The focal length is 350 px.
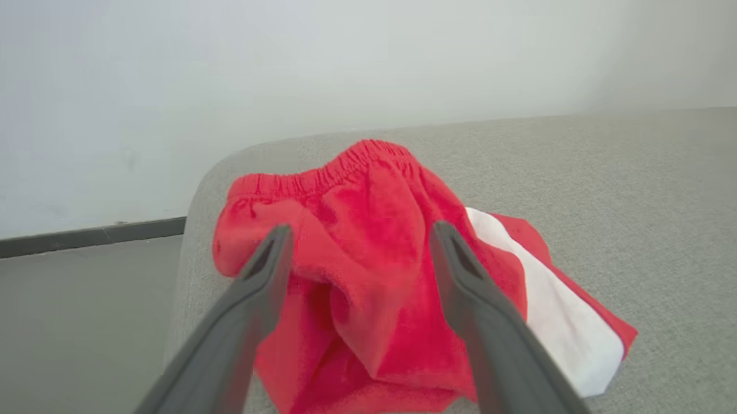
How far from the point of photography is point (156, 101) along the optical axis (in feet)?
1.925

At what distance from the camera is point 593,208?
0.321 metres

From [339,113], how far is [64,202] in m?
0.578

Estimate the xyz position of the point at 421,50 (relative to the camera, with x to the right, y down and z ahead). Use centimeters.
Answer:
(9.2, -27.7, 65.2)

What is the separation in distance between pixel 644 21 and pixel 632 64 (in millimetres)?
84

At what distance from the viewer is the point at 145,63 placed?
55.1 centimetres

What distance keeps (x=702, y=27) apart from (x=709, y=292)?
0.772 meters

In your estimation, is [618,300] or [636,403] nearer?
[636,403]

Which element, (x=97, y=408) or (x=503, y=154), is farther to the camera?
(x=97, y=408)

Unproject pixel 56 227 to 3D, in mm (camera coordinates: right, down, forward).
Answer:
(-657, 38, 666)

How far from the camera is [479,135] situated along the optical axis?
0.445 meters

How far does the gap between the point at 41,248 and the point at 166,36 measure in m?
0.559

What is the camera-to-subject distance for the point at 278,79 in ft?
2.042

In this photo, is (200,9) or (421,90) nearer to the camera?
(200,9)

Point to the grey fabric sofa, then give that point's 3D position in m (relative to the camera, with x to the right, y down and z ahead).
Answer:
[665,217], at (0.266, 0.009, 0.317)

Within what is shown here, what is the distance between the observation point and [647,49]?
2.445ft

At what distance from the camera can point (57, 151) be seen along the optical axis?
58.6 centimetres

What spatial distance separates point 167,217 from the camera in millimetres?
724
